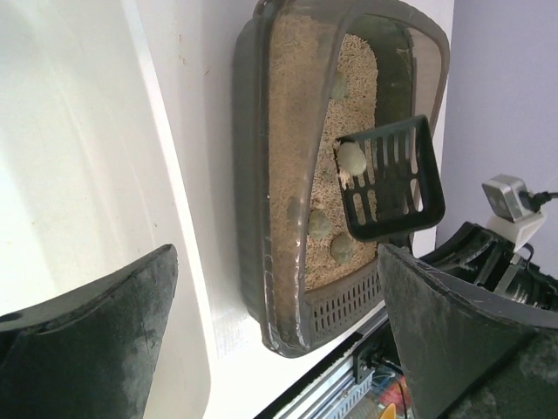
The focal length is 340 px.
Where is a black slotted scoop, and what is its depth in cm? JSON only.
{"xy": [396, 198], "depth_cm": 34.0}
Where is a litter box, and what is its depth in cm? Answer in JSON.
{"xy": [299, 319], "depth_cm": 30.2}
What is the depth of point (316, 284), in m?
0.410
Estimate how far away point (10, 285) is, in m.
0.215
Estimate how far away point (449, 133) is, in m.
0.753
